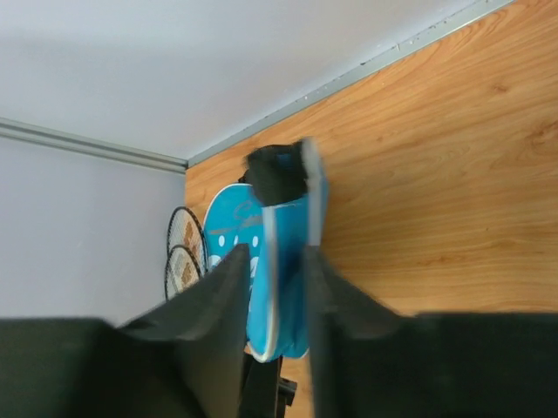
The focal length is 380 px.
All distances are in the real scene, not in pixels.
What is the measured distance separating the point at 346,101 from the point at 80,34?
1.223 feet

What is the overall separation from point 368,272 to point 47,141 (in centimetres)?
70.2

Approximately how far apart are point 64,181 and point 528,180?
825mm

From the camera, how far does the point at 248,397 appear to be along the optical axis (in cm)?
22.0

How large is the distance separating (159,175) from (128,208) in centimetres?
11.7

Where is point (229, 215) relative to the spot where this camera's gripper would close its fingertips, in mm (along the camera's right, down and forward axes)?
(-88, -5, 572)

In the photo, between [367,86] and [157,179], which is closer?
[367,86]

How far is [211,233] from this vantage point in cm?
76.3

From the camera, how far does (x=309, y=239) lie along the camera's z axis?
0.146m

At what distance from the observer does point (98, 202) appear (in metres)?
0.833

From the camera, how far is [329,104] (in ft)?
1.898

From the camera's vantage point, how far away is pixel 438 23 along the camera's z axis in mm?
456

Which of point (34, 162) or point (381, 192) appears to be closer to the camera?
point (381, 192)

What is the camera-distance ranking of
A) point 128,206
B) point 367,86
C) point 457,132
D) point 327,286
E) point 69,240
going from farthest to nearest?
point 128,206, point 69,240, point 367,86, point 457,132, point 327,286

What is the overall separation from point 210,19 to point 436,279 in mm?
408

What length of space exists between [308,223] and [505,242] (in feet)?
1.005

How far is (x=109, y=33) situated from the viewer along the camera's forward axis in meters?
0.480

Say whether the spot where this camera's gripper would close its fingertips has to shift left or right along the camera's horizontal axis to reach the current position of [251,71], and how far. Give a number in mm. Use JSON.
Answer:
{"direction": "left", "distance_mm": 35}

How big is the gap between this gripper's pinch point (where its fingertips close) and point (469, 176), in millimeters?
332

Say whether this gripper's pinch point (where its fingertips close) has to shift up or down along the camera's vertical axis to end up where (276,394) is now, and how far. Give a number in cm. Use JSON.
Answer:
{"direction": "down", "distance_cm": 9.8}

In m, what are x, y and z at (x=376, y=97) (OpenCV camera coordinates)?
(0.133, -0.153, 0.509)

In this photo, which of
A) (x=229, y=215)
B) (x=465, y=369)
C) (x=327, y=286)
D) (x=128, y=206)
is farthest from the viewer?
(x=128, y=206)

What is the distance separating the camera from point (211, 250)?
75.8cm

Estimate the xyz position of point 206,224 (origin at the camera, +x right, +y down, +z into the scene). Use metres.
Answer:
(-0.152, 0.032, 0.781)

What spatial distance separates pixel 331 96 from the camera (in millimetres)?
577

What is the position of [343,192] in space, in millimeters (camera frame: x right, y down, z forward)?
(93, -24, 533)

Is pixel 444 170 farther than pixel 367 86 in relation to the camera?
No
